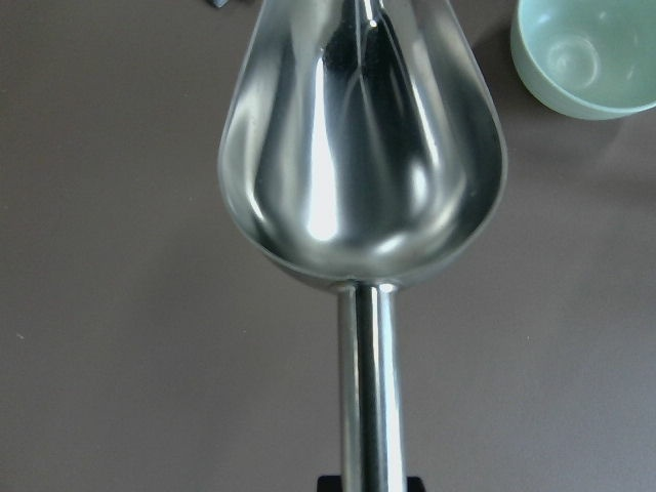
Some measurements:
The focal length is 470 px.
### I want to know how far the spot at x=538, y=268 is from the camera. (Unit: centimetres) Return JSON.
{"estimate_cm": 36}

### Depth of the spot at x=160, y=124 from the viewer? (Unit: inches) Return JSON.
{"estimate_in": 14}

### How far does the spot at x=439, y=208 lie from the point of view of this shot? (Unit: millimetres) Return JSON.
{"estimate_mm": 133}

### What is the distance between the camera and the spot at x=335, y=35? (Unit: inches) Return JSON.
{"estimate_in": 5}

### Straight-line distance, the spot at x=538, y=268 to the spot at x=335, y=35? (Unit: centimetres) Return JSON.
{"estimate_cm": 28}

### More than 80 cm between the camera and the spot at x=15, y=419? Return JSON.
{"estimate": false}

